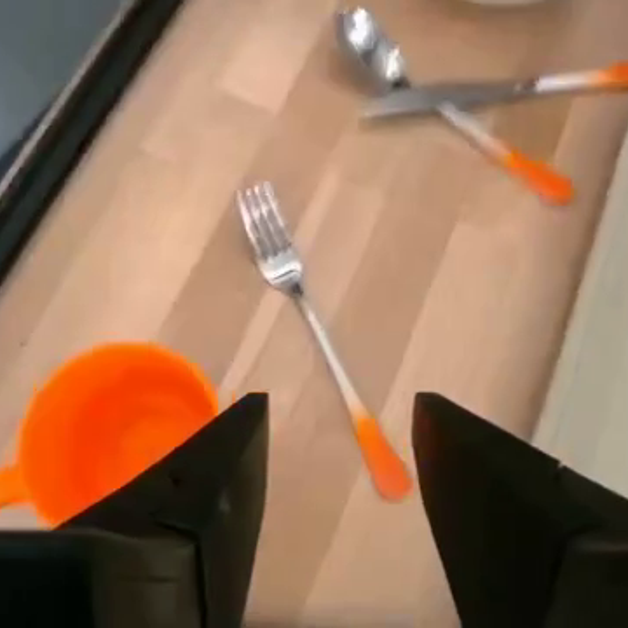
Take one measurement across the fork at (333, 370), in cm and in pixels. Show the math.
True size ≈ 22.0 cm
Opposite edges: (246, 188), (395, 499)
Size in the image = √((395 - 246)² + (499 - 188)²) = 345 px
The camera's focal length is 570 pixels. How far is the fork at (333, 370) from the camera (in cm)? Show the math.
Distance = focal length · true size / size in the image = 570 · 22.0 / 345 = 36.3 cm
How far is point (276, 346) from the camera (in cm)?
35.3
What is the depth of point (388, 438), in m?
0.342
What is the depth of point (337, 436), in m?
0.340
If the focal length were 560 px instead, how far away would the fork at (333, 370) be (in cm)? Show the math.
Distance = focal length · true size / size in the image = 560 · 22.0 / 345 = 35.7 cm
